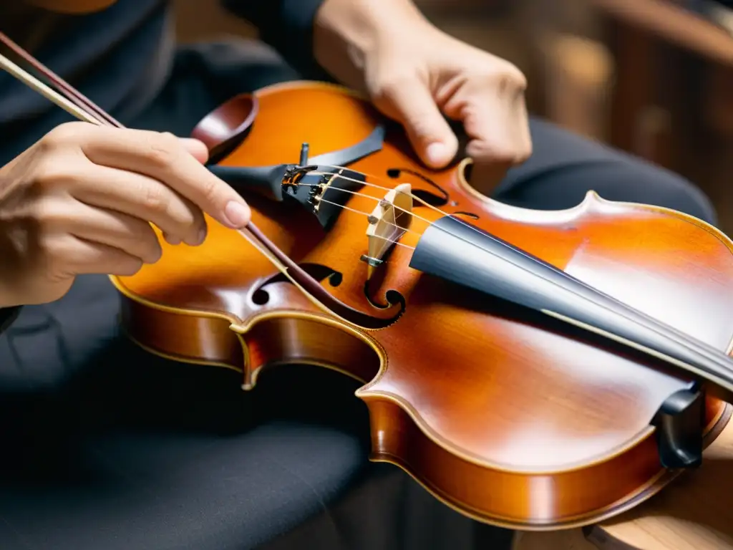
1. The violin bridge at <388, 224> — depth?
55.6 centimeters
